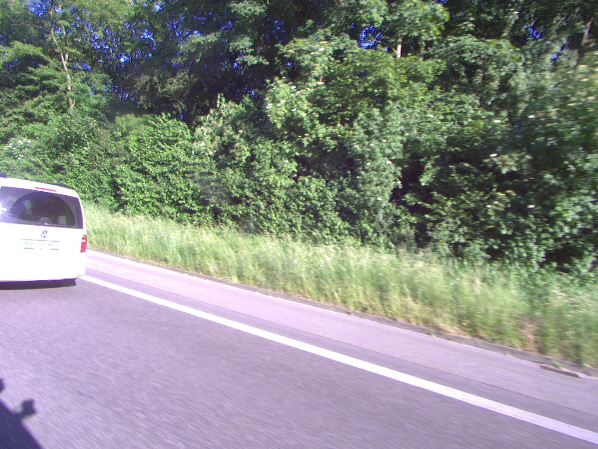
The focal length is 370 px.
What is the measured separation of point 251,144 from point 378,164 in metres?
5.18

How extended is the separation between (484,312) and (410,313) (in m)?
1.34

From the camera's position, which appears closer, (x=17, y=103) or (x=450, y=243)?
(x=450, y=243)

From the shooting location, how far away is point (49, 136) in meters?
23.5

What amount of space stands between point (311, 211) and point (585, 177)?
767 centimetres

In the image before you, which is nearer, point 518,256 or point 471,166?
point 518,256

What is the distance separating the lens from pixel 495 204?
1011cm

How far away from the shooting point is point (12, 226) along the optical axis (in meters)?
4.79

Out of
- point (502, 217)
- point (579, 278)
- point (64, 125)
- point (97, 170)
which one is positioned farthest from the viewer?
point (64, 125)

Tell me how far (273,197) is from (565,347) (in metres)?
9.72

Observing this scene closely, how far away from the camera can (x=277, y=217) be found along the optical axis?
43.9ft

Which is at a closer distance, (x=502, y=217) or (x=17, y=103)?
(x=502, y=217)

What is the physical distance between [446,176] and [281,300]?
6194 mm

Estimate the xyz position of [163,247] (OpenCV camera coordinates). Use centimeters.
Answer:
(-438, 73, 1182)

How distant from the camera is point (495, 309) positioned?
7115 millimetres

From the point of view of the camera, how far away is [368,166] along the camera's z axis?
11.9 m

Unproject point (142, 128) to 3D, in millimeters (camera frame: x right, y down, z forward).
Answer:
(-8394, -4949, 19804)

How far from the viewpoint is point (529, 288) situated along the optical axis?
853 cm

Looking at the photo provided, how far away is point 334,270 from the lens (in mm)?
9611

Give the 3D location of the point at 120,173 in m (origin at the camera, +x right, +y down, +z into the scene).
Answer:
(-8.89, -2.43, 18.29)

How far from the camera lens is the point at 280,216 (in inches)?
537

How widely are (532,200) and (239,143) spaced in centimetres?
1009

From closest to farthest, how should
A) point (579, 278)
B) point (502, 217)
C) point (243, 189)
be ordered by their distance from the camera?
point (579, 278) < point (502, 217) < point (243, 189)
